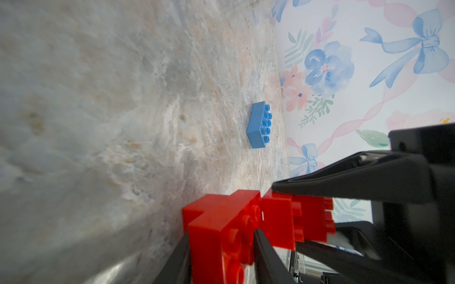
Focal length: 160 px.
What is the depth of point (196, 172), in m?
0.12
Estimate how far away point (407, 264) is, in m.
0.09
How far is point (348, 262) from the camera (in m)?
0.09
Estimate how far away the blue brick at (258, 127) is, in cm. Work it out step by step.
True span ≈ 6.8 cm
Edges: (256, 148), (262, 101)
Apparent span = √((262 - 256)² + (148 - 101)²) = 47 px
Depth = focal length × true span / apparent span = 160 × 6.8 / 47 = 23.1 cm
